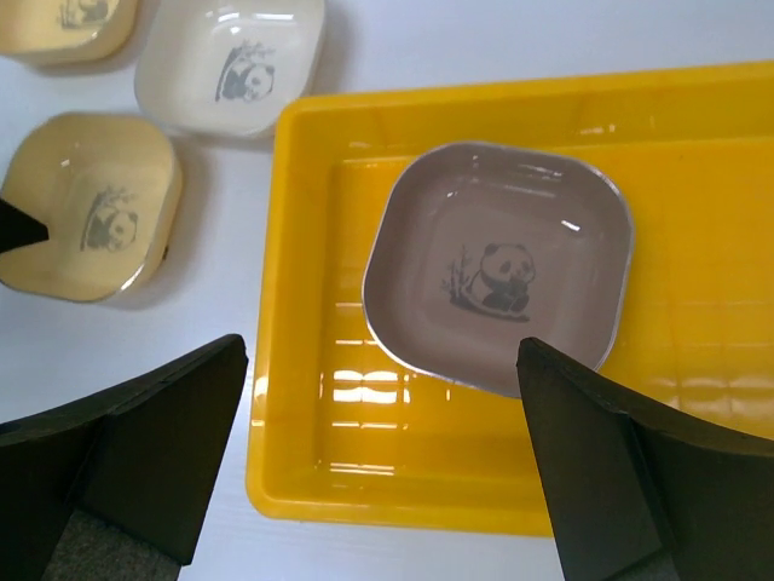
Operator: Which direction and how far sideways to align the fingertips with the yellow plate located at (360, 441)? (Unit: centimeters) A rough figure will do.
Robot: The arm's lateral step to align the jaws with the yellow plate located at (360, 441) is 2 cm to the left.
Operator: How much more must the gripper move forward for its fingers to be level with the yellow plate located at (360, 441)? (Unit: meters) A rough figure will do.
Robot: Along the gripper's pointing direction, the yellow plate located at (360, 441) lies ahead of the fingertips by 0.04 m.
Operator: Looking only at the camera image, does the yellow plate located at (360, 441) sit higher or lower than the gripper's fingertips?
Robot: The yellow plate located at (360, 441) is lower in the camera image.
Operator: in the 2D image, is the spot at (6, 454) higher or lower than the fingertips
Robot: In the 2D image, the spot at (6, 454) appears lower than the fingertips.
